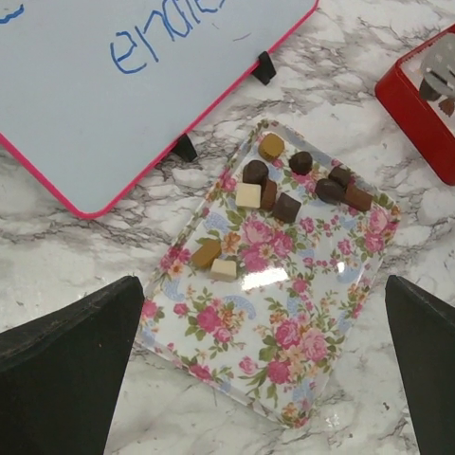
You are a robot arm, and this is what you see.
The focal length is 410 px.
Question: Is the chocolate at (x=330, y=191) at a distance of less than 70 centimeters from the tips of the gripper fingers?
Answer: Yes.

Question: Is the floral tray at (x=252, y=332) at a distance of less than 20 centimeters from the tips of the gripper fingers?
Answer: No.

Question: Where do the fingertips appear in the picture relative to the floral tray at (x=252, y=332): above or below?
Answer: Above.

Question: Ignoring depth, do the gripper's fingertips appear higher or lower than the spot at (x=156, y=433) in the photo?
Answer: Higher.

